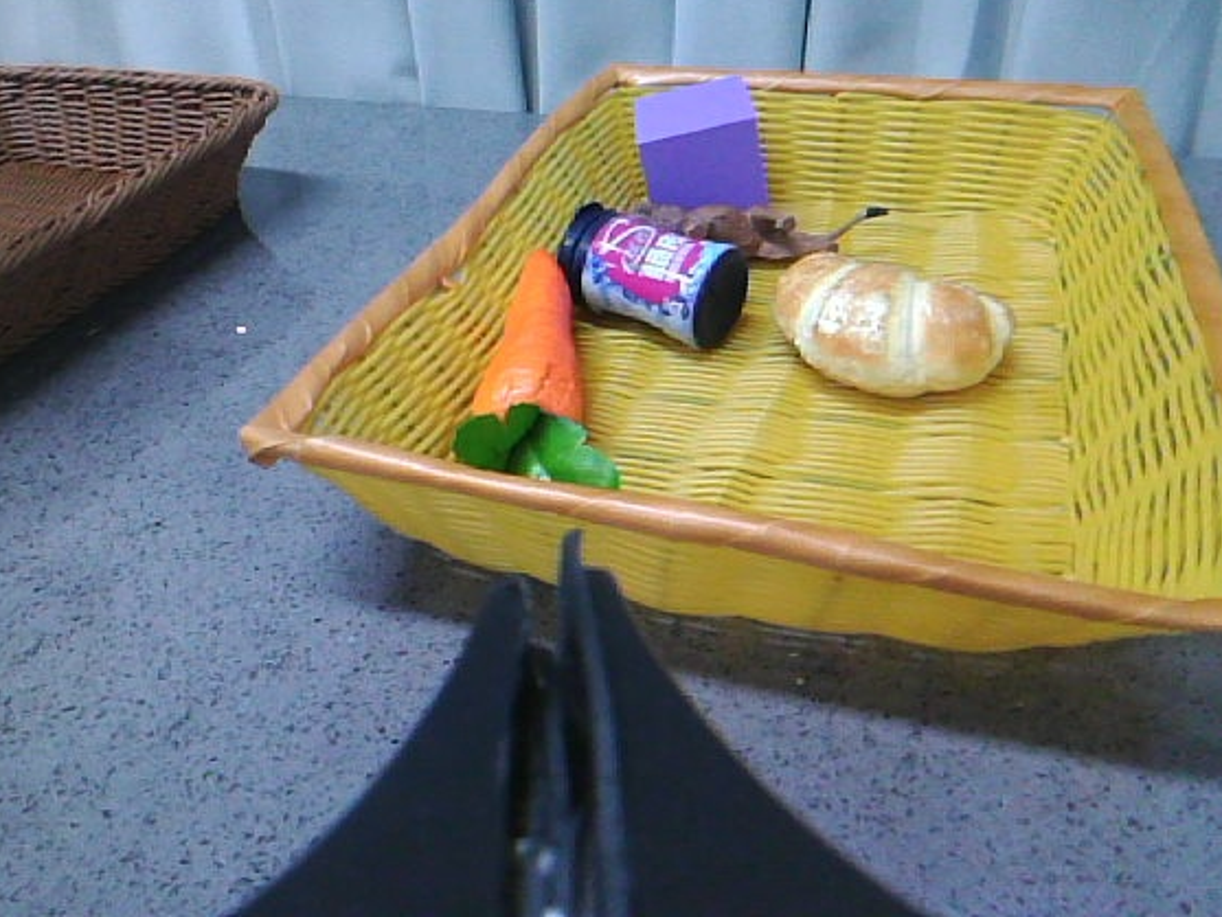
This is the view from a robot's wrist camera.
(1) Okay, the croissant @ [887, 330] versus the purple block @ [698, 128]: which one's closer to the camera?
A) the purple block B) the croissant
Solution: B) the croissant
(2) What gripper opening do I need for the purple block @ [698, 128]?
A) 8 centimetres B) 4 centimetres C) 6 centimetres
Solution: C) 6 centimetres
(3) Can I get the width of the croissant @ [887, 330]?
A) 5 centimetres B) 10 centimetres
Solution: A) 5 centimetres
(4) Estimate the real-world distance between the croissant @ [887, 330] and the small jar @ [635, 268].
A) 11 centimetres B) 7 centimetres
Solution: A) 11 centimetres
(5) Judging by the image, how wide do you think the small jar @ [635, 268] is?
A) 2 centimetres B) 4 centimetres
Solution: B) 4 centimetres
